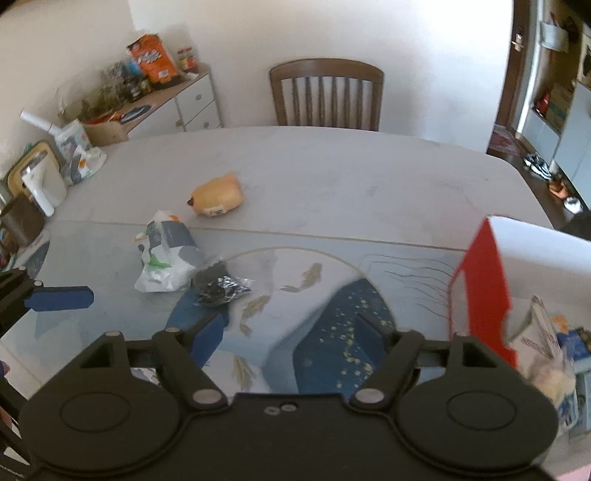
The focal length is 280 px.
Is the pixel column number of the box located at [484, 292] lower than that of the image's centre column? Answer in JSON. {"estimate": "no"}
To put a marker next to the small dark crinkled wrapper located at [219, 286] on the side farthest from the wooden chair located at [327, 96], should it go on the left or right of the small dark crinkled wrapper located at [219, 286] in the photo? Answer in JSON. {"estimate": "left"}
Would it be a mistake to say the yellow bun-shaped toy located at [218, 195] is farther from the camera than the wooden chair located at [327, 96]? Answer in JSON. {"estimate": "yes"}
